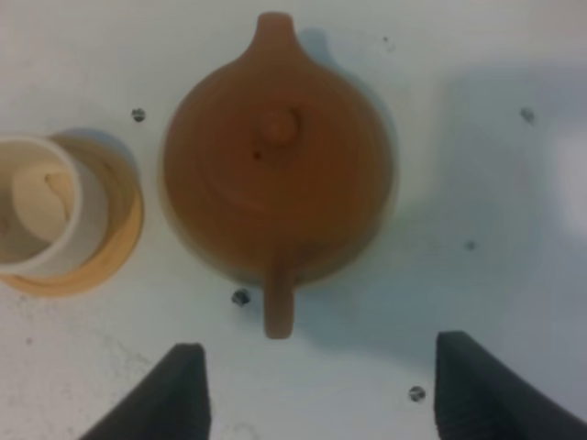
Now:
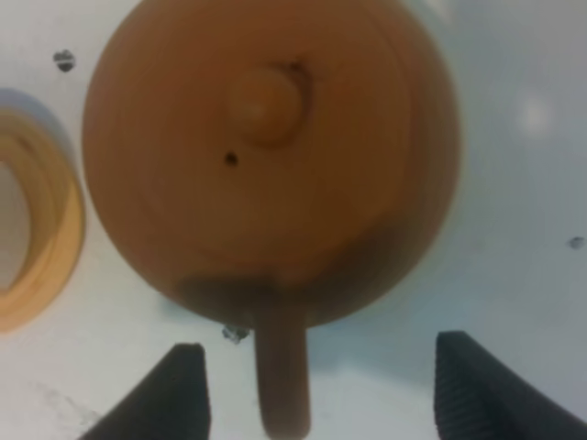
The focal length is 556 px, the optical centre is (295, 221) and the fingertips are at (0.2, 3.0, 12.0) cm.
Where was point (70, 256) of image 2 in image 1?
[130, 242]
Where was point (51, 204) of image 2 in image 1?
[122, 206]
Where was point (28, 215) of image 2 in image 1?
[107, 211]
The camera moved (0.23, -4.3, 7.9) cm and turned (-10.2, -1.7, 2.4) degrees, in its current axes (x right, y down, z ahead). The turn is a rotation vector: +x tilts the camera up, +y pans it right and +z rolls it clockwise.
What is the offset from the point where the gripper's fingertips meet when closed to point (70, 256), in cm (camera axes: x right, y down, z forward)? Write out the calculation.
In image 1: (130, 242)
Lens distortion: small
With the camera's turn undone = (130, 242) rotated by (10.2, 1.7, -2.4) degrees = (146, 149)
Disparity in y = 149 − 256 = -107 px
Pixels from centre = 149 − 221 = -72 px
Depth = (focal length × move down − pixels from centre × move ahead) / disparity = (556 × (-4.3) − (-72) × 7.9) / (-107) = (-2390.8 − (-568.8)) / (-107) = -1822 / (-107) = 17.0 cm
Right of the camera = (x − centre x) × depth / focal length = (70 − 295) × 17.0 / 556 = -6.9 cm
Down from the camera = (y − centre y) × depth / focal length = (256 − 221) × 17.0 / 556 = 1.1 cm
Offset = (right, down, depth) − fingertips = (-6.9, 1.1, 17.0) − (0.2, 3.0, 12.0) = (-7.1, -1.9, 5.0) cm
Would the fingertips close on that exact spot? no
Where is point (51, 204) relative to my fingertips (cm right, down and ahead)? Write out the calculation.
In image 1: (122, 206)
Lens distortion: small
With the camera's turn undone = (122, 206) rotated by (10.2, 1.7, -2.4) degrees = (134, 113)
Disparity in y = 113 − 204 = -91 px
Pixels from centre = 113 − 221 = -108 px
Depth = (focal length × move down − pixels from centre × move ahead) / disparity = (556 × (-4.3) − (-108) × 7.9) / (-91) = (-2390.8 − (-853.2)) / (-91) = -1537.6 / (-91) = 16.9 cm
Right of the camera = (x − centre x) × depth / focal length = (51 − 295) × 16.9 / 556 = -7.4 cm
Down from the camera = (y − centre y) × depth / focal length = (204 − 221) × 16.9 / 556 = -0.5 cm
Offset = (right, down, depth) − fingertips = (-7.4, -0.5, 16.9) − (0.2, 3.0, 12.0) = (-7.6, -3.5, 4.9) cm
Would the fingertips close on that exact spot? no
